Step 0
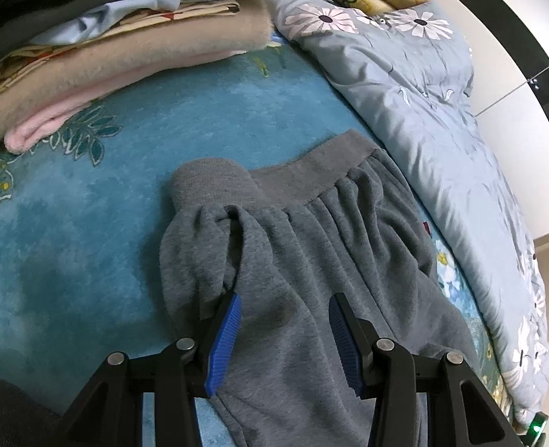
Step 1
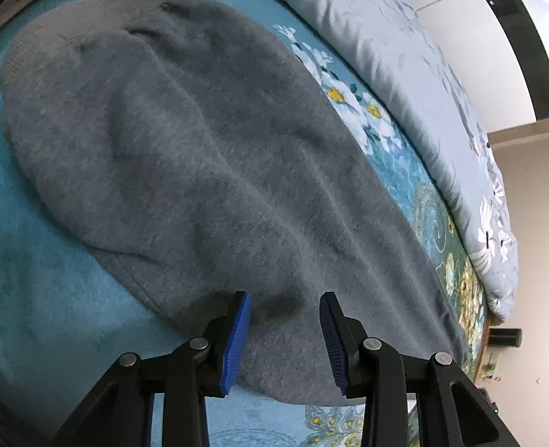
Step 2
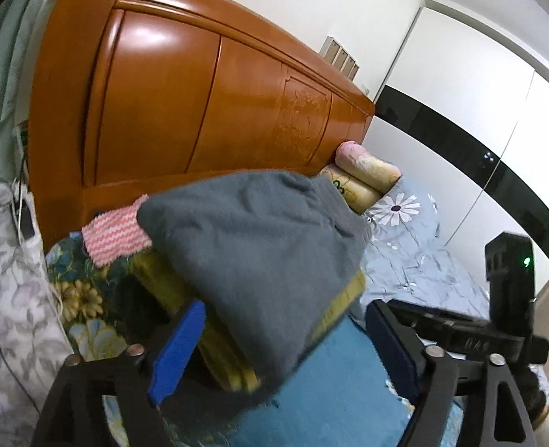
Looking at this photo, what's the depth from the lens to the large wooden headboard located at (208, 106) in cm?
56.8 cm
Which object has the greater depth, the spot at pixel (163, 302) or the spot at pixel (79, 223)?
the spot at pixel (79, 223)
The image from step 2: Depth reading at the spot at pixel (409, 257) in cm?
85.9 cm
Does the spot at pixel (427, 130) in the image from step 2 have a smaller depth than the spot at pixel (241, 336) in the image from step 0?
no
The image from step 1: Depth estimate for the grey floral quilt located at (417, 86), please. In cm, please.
32.3 cm
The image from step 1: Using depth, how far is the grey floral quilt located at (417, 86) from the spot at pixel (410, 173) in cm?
16.8 cm
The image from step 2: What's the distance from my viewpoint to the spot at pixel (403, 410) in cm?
41.5 cm
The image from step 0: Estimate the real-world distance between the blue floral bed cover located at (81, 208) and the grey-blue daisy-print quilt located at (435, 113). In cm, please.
66.1 cm
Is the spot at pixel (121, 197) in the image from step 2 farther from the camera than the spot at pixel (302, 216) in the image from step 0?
yes
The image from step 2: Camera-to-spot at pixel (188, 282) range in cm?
17.9 cm
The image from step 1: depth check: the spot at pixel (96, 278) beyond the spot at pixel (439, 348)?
no
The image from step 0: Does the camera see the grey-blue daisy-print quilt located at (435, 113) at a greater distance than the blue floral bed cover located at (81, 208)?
yes
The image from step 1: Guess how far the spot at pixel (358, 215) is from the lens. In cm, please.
20.1 cm
